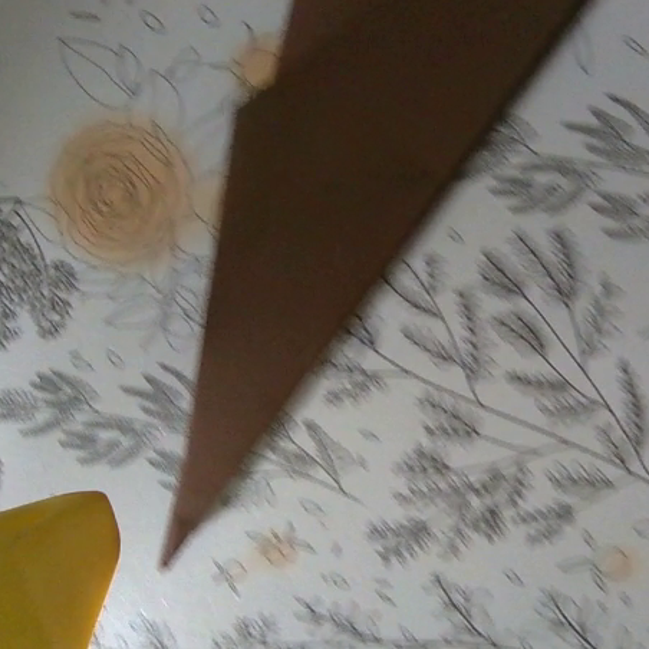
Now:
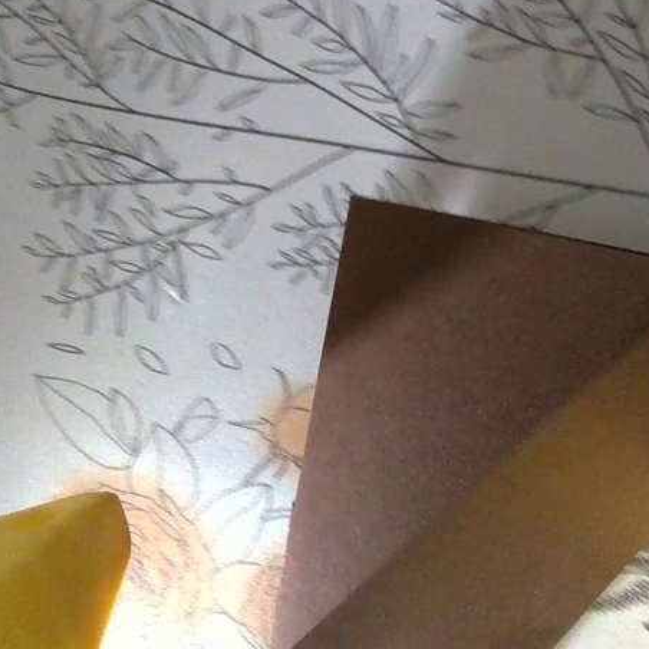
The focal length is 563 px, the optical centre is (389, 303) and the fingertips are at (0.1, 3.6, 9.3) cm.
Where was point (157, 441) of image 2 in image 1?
[152, 83]
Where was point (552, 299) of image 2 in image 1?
out of view
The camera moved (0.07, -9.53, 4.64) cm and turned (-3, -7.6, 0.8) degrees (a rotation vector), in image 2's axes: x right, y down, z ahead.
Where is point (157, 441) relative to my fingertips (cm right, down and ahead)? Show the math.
Same point in image 1: (152, 83)
Lens distortion: small
Corrected for the turn = (152, 83) rotated by (3, 7.6, -0.8) degrees = (229, 62)
Disparity in y = 62 - 441 = -379 px
Pixels from centre = 62 - 303 = -241 px
Depth = (focal length · move down - pixels from centre · move ahead) / disparity = (563 · (-9.53) - (-241) · 4.64) / (-379) = (-5365.39 - (-1118.24)) / (-379) = -4247.15 / (-379) = 11.2 cm
Right of the camera = (x - centre x) · depth / focal length = (157 - 389) · 11.2 / 563 = -4.6 cm
Down from the camera = (y - centre y) · depth / focal length = (441 - 303) · 11.2 / 563 = 2.7 cm
Offset = (right, down, depth) - fingertips = (-4.6, 2.7, 11.2) - (0.1, 3.6, 9.3) = (-4.7, -0.9, 1.9) cm
Between the fingers? no
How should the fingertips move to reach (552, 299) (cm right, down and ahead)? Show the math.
Same point in image 1: out of view, so can't triangulate
Estimated depth ≈ 8.0 cm
Right of the camera = (x - centre x) · depth / focal length = (552 - 389) · 8.0 / 563 = 2.3 cm
Down from the camera = (y - centre y) · depth / focal length = (299 - 303) · 8.0 / 563 = -0.1 cm
Offset = (right, down, depth) - fingertips = (2.3, -0.1, 8.0) - (0.1, 3.6, 9.3) = (2.2, -3.7, -1.3) cm
Between the fingers? no
